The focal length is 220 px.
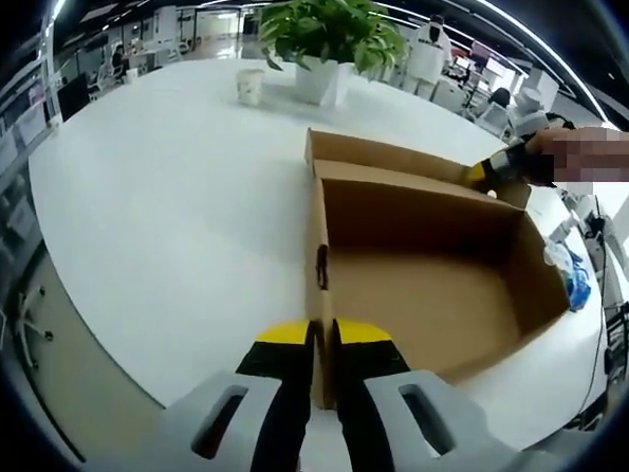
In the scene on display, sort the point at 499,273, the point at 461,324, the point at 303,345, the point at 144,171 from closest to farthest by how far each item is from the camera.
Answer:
the point at 303,345 → the point at 461,324 → the point at 499,273 → the point at 144,171

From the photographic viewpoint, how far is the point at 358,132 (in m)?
0.420

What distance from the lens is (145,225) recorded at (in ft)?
0.705

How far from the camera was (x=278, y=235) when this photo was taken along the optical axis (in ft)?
0.779

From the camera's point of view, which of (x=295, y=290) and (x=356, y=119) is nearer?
(x=295, y=290)

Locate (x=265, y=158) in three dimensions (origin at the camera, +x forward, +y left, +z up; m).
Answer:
(0.320, 0.074, 0.117)

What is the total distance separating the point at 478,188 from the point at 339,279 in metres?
0.294

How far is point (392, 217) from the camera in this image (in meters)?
0.195

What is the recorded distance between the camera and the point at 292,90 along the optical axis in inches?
21.76

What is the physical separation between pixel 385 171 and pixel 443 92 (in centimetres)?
305.5

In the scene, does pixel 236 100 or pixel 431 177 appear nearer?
pixel 431 177

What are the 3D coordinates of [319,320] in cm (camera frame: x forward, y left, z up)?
(11.2, -0.3, -4.4)

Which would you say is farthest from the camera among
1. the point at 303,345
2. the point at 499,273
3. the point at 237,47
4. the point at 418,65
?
the point at 237,47

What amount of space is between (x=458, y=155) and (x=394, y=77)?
291.6cm

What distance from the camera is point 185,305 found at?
0.174 metres

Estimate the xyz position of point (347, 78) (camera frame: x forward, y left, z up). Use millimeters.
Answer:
(450, -81, 386)

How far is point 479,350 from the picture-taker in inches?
6.35

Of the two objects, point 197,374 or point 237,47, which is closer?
point 197,374

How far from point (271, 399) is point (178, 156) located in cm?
37.1

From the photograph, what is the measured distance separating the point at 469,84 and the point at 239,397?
384.7cm

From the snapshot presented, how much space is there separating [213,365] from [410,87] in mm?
3001

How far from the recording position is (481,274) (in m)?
0.225

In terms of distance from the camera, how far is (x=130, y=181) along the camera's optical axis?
254mm
